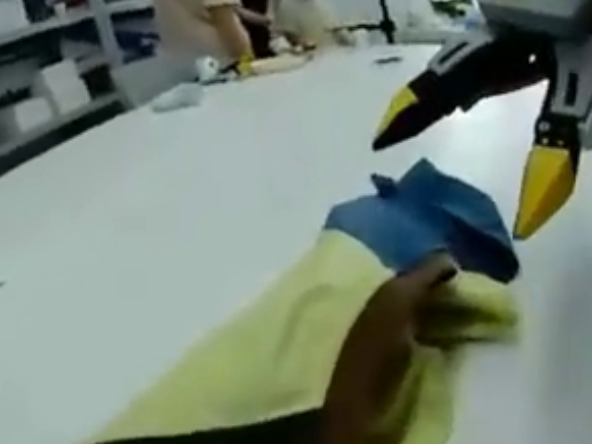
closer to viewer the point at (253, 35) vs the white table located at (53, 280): white table located at (53, 280)
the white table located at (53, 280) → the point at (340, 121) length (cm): 50
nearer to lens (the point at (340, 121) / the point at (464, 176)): point at (464, 176)
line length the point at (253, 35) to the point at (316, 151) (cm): 139
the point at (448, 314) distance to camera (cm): 23
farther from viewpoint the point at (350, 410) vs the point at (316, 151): point at (316, 151)
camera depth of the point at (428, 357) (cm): 22
